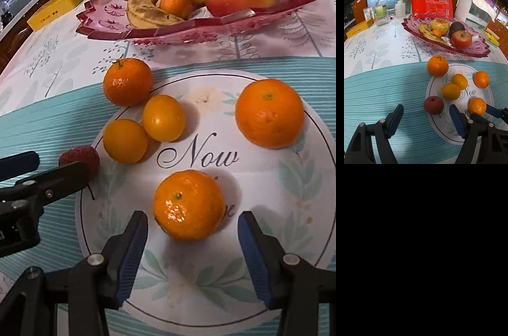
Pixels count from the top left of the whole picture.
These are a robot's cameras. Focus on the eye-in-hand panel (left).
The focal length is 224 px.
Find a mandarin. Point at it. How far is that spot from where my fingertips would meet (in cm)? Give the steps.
Where the fingertips would meet: pixel (194, 219), depth ≈ 12.9 cm
Mandarin: pixel (187, 204), depth ≈ 11.0 cm
Ahead = object depth - fingertip depth = 11.0 - 12.9 = -1.9 cm
Right of the fingertips ≈ -0.3 cm
Down from the fingertips ≈ -1.3 cm
Straight-line distance = √(ahead² + right² + down²) = √((-1.9)² + (-0.3)² + (-1.3)²) = 2.3 cm
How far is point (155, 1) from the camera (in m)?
0.223
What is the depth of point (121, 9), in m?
0.228
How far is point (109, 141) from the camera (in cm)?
15.1
